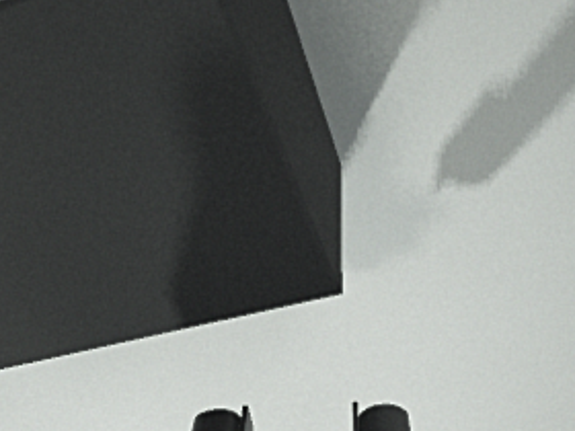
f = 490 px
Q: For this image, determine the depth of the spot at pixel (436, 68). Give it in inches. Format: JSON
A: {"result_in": 4.6}
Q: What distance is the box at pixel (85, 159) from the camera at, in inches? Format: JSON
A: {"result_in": 3.1}
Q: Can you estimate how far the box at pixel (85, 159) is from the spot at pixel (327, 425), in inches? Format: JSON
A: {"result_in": 6.5}
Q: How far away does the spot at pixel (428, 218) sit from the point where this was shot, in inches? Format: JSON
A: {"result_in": 5.5}
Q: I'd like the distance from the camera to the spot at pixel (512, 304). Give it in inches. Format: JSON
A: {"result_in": 6.1}
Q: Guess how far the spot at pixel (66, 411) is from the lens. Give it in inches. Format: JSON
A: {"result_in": 8.2}
